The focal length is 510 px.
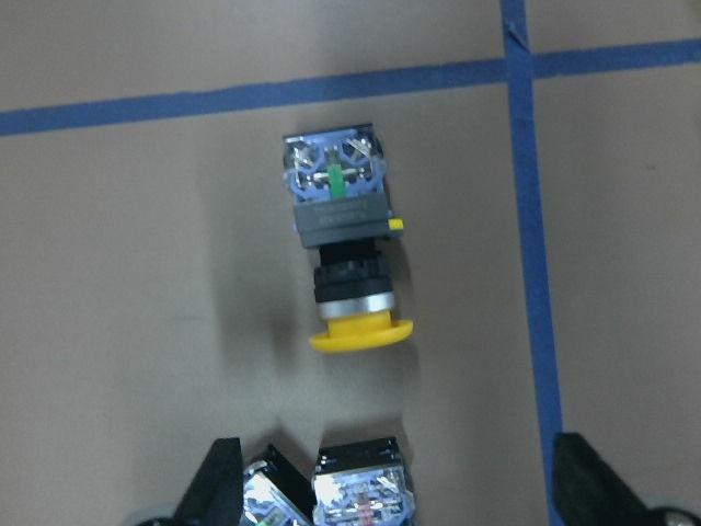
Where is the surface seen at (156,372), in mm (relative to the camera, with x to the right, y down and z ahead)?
(-82, 44, 210)

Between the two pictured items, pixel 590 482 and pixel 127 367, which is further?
pixel 127 367

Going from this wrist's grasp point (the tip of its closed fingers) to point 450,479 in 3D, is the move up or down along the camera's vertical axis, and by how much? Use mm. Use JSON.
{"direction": "down", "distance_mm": 32}

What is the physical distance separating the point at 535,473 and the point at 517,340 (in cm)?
5.7

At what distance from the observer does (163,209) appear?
0.681ft

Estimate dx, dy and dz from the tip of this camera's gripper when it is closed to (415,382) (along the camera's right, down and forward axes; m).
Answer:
(0.013, -0.009, 0.050)

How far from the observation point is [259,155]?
20.7 cm

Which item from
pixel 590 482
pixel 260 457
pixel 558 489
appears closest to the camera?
pixel 590 482

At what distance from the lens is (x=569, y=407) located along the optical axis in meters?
0.210

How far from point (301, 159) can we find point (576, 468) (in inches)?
4.99

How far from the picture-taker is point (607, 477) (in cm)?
11.8

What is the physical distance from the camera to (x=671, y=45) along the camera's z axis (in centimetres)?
20.5

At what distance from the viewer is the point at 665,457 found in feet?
0.693

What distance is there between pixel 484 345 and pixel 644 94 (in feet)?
0.397

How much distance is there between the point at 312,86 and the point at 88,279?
12.1cm

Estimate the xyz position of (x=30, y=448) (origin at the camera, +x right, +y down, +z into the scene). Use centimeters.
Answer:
(-13.5, 7.6, 21.0)

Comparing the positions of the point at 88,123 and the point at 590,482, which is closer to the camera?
the point at 590,482

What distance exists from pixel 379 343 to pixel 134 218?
0.114 meters

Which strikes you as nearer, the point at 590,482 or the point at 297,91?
the point at 590,482

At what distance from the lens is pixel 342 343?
174 millimetres

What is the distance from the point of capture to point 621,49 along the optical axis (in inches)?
8.08

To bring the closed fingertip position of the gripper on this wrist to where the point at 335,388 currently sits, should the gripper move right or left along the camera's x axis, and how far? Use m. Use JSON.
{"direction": "left", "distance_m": 0.020}

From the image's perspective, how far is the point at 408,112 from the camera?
206 mm

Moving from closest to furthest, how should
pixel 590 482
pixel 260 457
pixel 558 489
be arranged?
pixel 590 482 → pixel 558 489 → pixel 260 457

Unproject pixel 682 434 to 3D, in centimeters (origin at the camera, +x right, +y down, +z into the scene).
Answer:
(13.7, 7.1, 21.1)

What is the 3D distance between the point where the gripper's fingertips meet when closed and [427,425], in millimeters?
54

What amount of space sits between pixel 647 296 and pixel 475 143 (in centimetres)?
9.5
